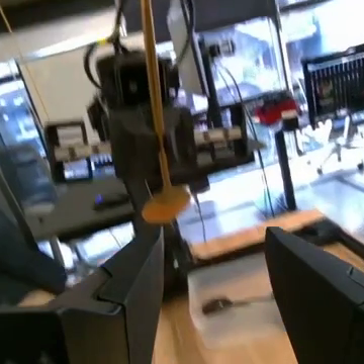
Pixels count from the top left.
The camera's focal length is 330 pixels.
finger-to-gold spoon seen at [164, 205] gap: 0.16 m
